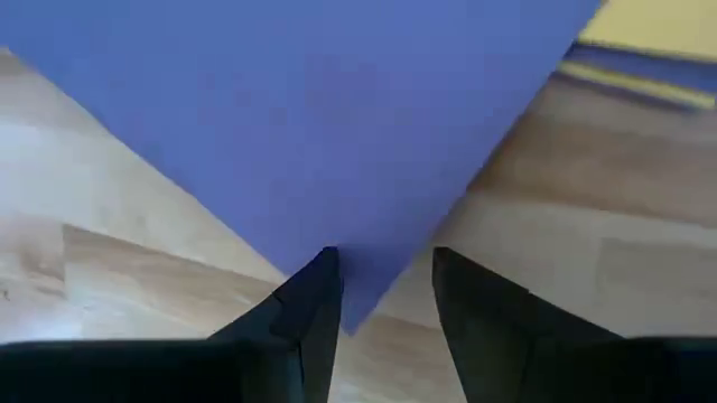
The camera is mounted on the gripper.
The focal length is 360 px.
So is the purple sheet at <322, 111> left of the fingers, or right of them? left
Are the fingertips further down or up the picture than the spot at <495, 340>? up
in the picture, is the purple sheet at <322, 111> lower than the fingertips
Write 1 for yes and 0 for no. 0
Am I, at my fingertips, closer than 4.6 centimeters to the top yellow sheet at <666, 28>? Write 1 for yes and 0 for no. 0
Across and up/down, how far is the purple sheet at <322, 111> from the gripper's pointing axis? left 2.3 centimeters, then up 4.2 centimeters
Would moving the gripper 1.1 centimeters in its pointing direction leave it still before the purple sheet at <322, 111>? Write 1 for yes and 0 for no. 1
